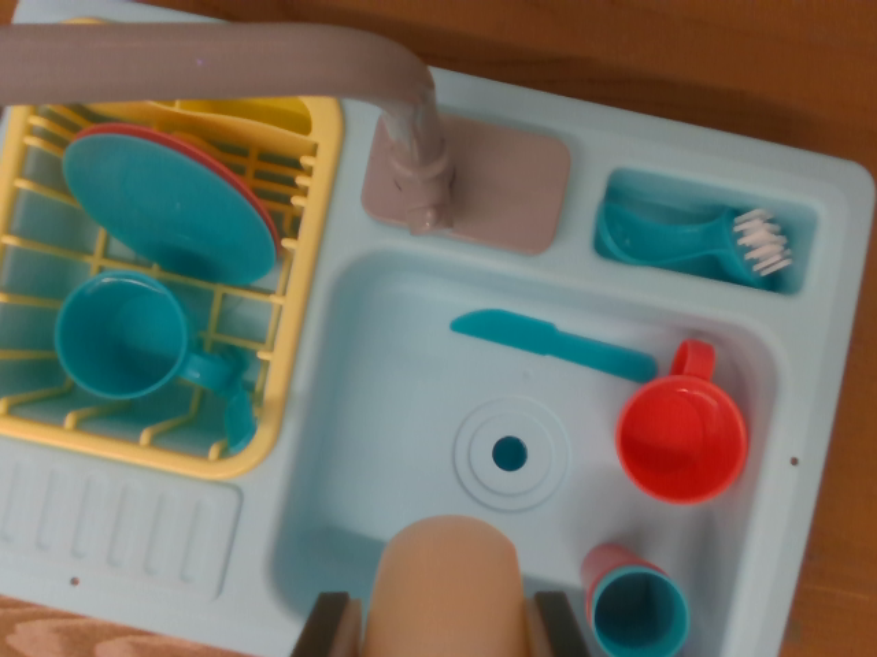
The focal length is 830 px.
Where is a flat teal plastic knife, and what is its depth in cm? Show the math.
Position in the image: (551, 344)
Edge pixels: (462, 316), (656, 369)
Apparent size = sqrt((656 - 462)^2 + (369 - 316)^2) = 201 px
True size: about 10.2 cm
Depth = focal length * true size / apparent size = 830 * 10.2 / 201 = 42.1 cm
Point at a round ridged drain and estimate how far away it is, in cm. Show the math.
Position in the image: (509, 453)
Edge pixels: (454, 454), (567, 454)
Apparent size = 567 - 454 = 113 px
True size: about 5.8 cm
Depth = focal length * true size / apparent size = 830 * 5.8 / 113 = 42.6 cm
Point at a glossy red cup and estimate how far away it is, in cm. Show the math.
Position in the image: (681, 438)
Edge pixels: (639, 486), (726, 393)
Apparent size = sqrt((726 - 639)^2 + (486 - 393)^2) = 127 px
True size: about 5.9 cm
Depth = focal length * true size / apparent size = 830 * 5.9 / 127 = 38.6 cm
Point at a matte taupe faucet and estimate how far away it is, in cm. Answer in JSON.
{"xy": [398, 110], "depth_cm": 24.2}
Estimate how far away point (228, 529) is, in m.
0.37
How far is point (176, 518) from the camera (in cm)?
37.3
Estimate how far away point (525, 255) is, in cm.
36.2
